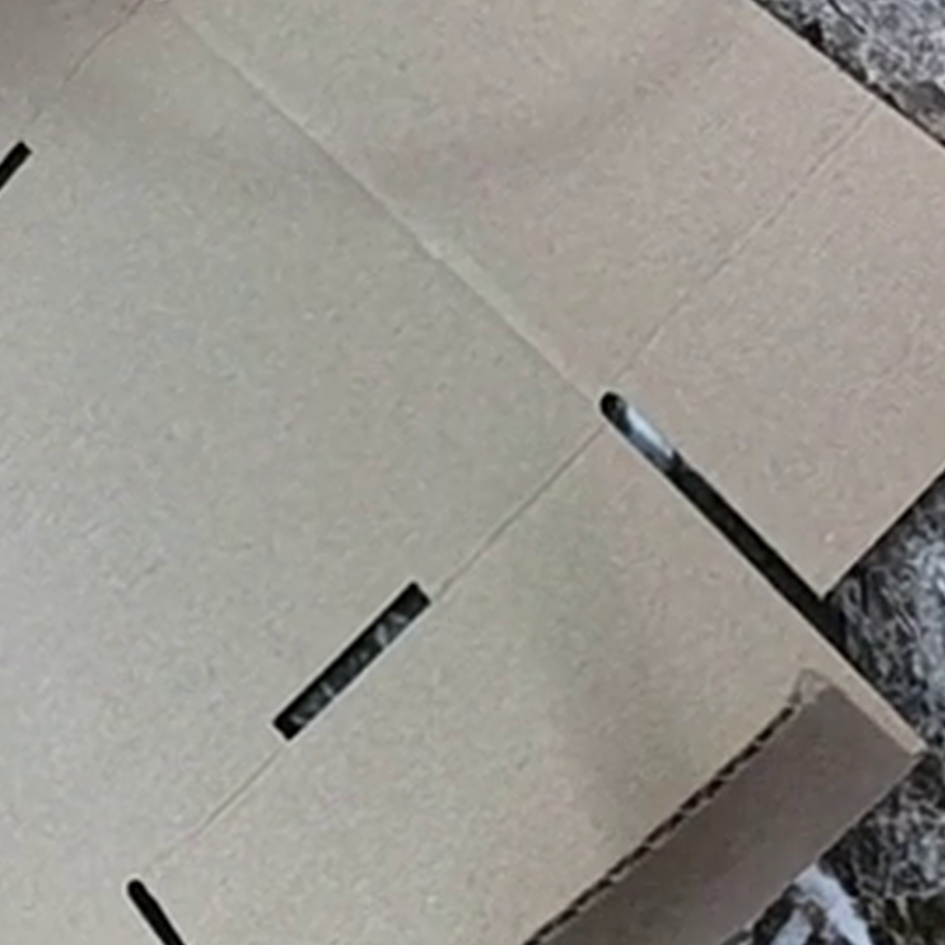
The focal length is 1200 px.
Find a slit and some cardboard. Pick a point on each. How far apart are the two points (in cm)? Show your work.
Slit: pixel (393, 621), depth ≈ 16.9 cm
Cardboard: pixel (152, 337), depth ≈ 18.8 cm
Difference in the image plane ≈ 5.7 cm
Depth difference = 18.8 − 16.9 = 1.9 cm
Distance = √(difference in the image plane² + depth difference²) = √(5.7² + 1.9²) = 6.0 cm
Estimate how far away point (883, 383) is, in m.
0.151
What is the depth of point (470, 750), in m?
0.164
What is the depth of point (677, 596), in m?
0.157
